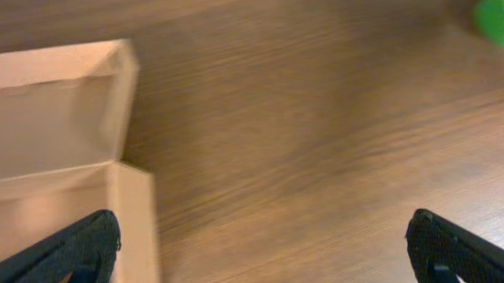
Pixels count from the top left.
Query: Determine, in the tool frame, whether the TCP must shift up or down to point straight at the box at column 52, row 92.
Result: The gripper should go down.
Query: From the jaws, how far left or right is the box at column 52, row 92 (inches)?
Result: Something like 10.6 in left.
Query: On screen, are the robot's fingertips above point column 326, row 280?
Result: Yes.
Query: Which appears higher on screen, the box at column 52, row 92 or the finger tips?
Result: In the picture, the box at column 52, row 92 appears higher than the finger tips.
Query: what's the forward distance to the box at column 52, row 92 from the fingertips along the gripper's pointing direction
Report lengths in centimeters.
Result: Looks like 27.7 cm.
